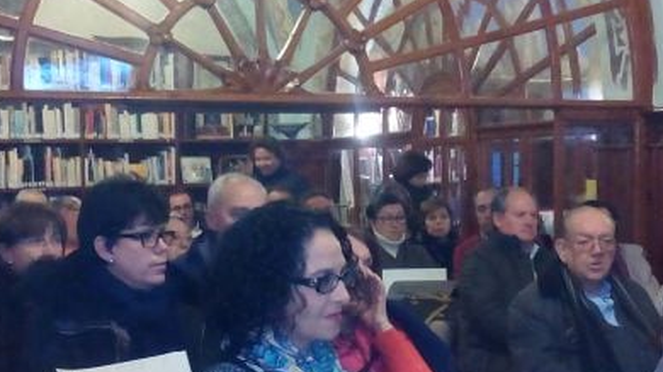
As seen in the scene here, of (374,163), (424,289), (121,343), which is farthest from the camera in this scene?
(374,163)

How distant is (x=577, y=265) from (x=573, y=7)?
304 centimetres

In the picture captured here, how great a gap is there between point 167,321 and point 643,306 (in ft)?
5.81

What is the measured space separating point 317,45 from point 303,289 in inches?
172

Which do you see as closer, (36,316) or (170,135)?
(36,316)

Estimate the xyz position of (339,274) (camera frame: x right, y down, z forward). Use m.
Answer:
(0.01, 0.16, 2.03)

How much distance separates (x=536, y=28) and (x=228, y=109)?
5.81 feet

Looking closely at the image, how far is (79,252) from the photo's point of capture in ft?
9.27

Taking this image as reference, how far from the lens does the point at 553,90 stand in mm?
6204

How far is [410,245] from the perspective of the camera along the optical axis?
18.3ft

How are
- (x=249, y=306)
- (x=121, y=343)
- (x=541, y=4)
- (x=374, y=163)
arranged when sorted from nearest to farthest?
(x=249, y=306) → (x=121, y=343) → (x=541, y=4) → (x=374, y=163)

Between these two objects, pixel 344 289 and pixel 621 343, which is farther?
pixel 621 343

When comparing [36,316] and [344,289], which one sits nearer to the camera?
[344,289]

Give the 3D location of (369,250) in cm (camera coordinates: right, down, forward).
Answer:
(13, 21, 360)

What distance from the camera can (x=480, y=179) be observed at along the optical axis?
743 centimetres

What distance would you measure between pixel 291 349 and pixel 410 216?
4066 mm

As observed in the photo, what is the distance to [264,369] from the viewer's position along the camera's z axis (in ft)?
6.32

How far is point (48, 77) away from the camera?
5525 millimetres

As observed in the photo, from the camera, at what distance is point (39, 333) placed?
2.63 meters

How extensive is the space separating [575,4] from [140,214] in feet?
13.9

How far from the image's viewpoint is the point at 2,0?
8.68m

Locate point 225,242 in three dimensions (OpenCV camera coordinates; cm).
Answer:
(-20, 11, 208)

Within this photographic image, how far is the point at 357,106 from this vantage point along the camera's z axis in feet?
18.4
